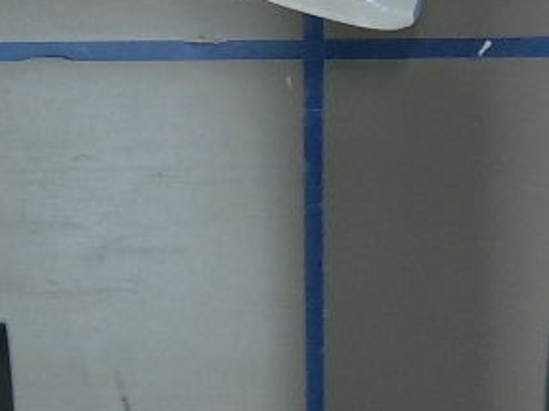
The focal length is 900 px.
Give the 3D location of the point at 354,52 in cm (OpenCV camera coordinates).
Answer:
(3.9, -7.5, 43.4)

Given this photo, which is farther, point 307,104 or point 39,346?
point 39,346

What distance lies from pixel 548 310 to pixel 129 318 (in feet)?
0.709

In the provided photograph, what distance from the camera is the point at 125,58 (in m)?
0.434

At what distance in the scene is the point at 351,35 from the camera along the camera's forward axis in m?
0.432

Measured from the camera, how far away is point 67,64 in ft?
1.426

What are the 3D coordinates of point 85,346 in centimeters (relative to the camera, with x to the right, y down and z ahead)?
(-10.1, 7.5, 48.2)

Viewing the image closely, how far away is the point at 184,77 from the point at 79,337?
0.499 feet

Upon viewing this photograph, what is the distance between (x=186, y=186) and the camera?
1.491 ft

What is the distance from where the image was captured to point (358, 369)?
0.486 meters

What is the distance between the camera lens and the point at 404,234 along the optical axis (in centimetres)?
46.3

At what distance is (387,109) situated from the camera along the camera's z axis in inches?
17.44

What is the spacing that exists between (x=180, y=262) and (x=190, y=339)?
4.3 centimetres

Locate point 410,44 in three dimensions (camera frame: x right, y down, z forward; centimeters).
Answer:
(6.6, -7.8, 43.3)

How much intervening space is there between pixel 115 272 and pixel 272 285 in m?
0.082

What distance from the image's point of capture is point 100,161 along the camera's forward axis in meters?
0.450

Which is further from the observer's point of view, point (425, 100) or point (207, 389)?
point (207, 389)

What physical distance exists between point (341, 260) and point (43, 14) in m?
0.195

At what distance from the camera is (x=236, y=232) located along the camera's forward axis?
1.518 feet

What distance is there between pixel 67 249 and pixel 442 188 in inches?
7.65

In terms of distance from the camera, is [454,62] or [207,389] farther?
[207,389]
